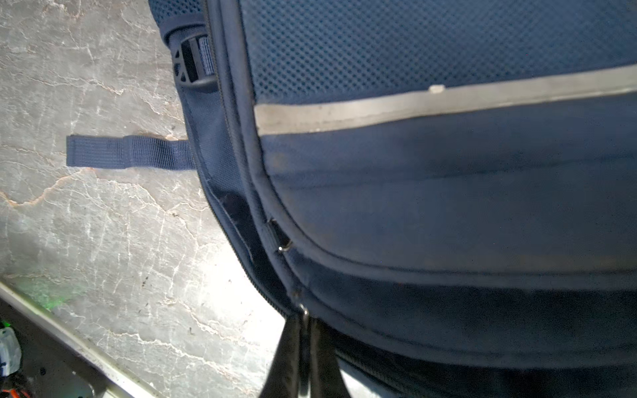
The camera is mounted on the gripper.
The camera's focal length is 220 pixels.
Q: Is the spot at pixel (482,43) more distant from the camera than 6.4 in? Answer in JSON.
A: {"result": false}
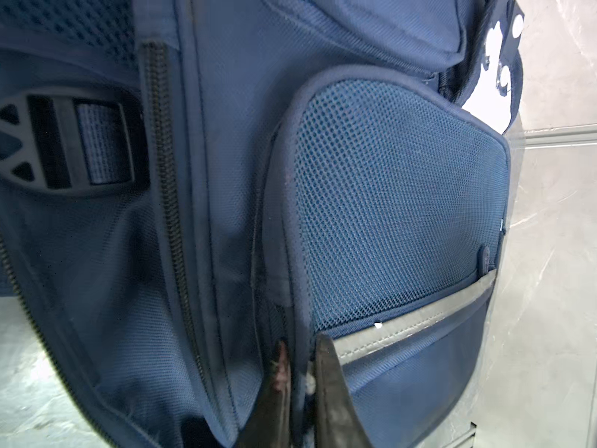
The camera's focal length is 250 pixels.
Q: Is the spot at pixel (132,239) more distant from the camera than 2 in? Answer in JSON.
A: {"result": true}
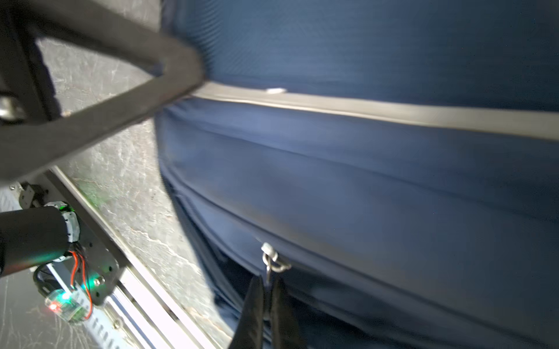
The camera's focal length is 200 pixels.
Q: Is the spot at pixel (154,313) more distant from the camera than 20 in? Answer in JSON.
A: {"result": false}
